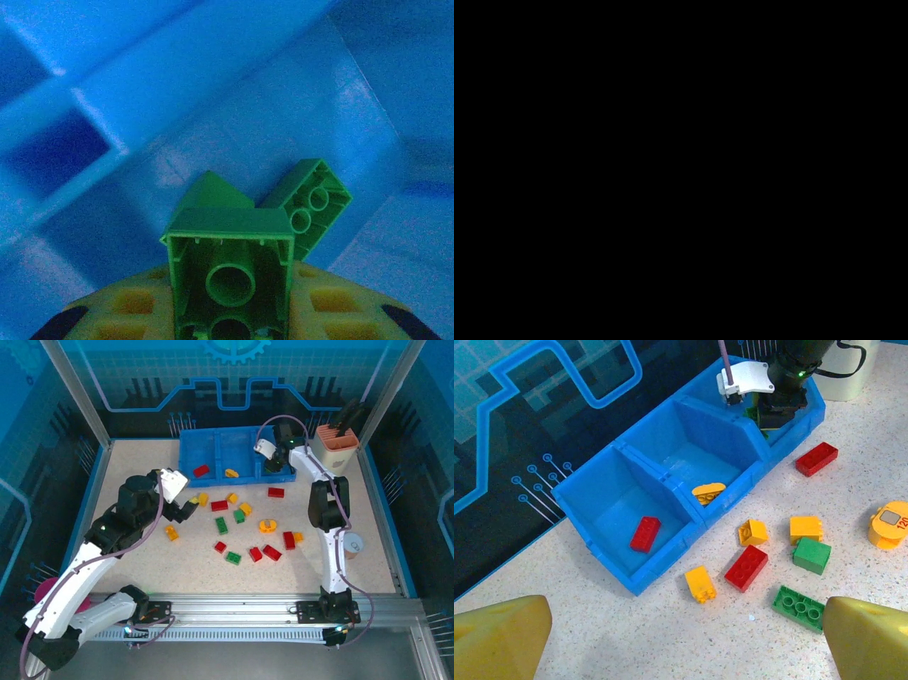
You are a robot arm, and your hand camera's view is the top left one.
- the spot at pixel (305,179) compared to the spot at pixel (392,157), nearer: spot at pixel (305,179)
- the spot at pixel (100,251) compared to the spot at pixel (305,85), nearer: spot at pixel (100,251)
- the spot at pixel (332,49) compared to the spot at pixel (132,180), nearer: spot at pixel (132,180)
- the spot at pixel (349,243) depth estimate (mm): 184
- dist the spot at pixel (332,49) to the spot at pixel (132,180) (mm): 145
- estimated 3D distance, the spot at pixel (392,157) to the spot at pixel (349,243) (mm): 68
